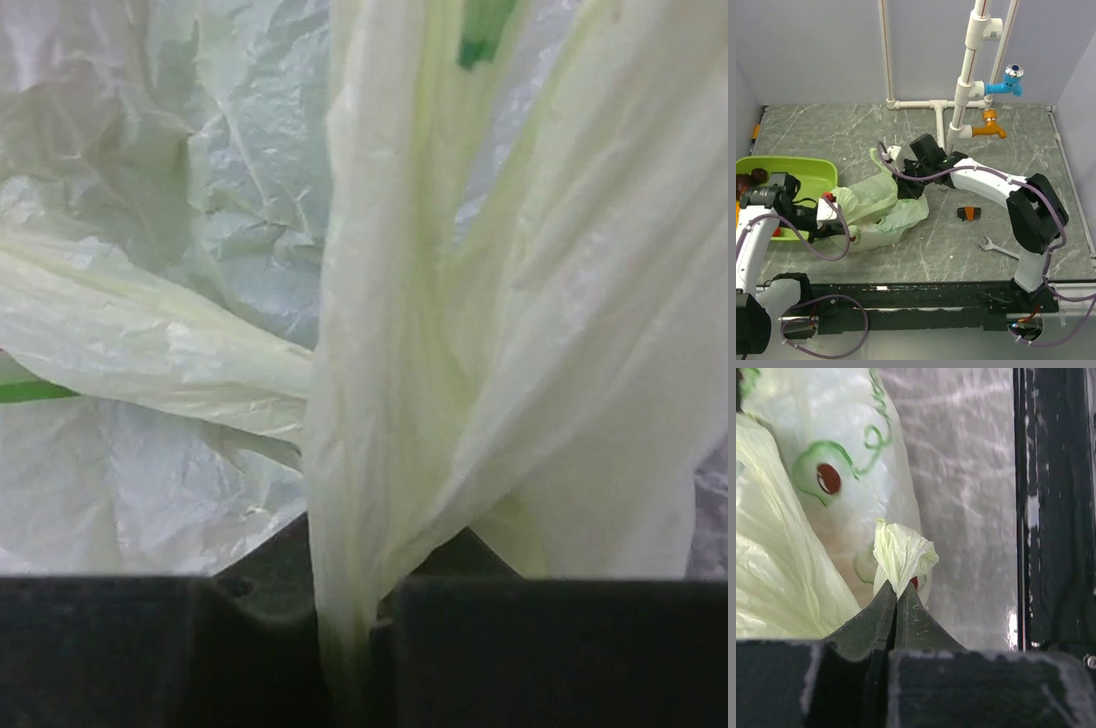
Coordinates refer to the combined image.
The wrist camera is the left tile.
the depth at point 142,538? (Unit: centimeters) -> Approximately 20.3cm.
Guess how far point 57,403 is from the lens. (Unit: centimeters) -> Around 20.5cm.
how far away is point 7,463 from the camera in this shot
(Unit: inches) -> Maybe 7.9in.
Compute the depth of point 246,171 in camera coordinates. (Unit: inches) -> Around 7.6in.
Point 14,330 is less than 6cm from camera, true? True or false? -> False
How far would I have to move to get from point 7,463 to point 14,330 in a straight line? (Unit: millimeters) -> About 62mm, straight-line.
